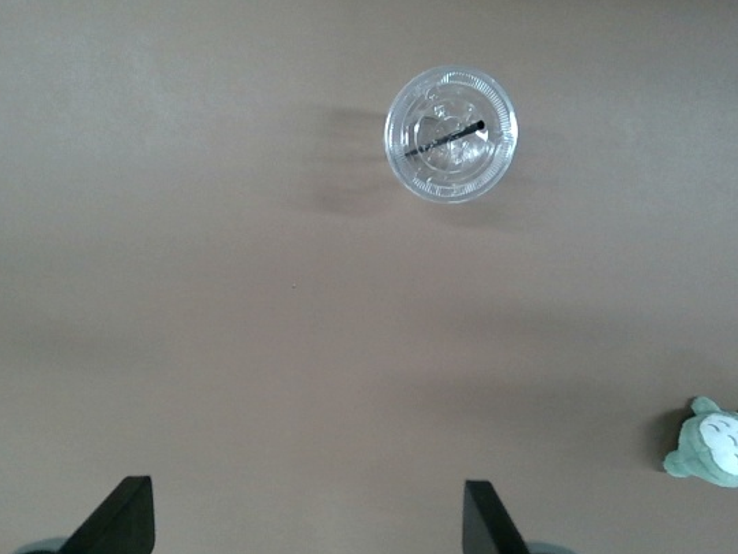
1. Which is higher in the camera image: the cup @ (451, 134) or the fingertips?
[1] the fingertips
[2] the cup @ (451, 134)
[2]
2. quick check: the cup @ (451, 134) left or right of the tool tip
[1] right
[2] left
[1]
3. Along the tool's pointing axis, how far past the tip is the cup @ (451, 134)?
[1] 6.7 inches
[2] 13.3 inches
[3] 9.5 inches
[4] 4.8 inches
[3]
